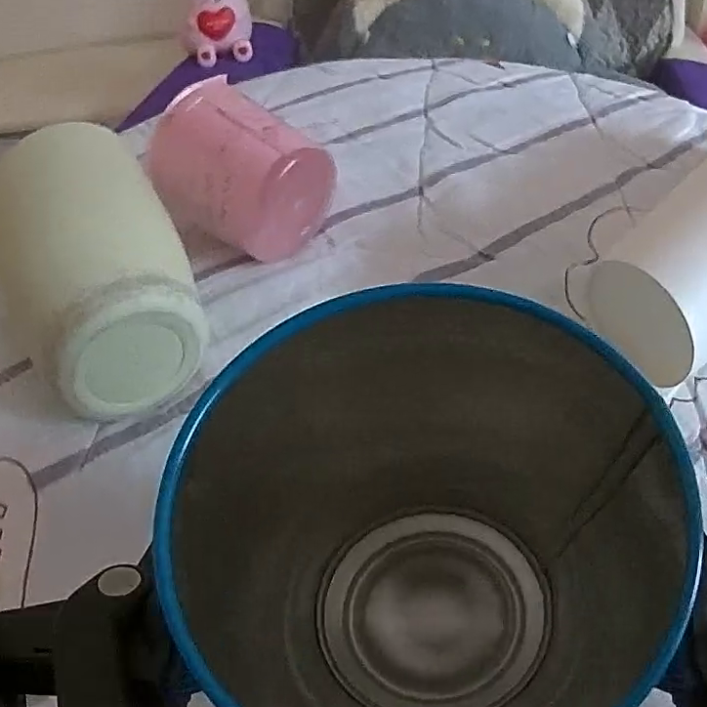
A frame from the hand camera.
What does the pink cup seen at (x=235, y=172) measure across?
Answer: 5.6 cm.
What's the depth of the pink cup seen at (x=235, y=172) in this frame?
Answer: 22.9 cm.
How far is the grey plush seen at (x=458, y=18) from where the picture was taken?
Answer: 80.9 cm.
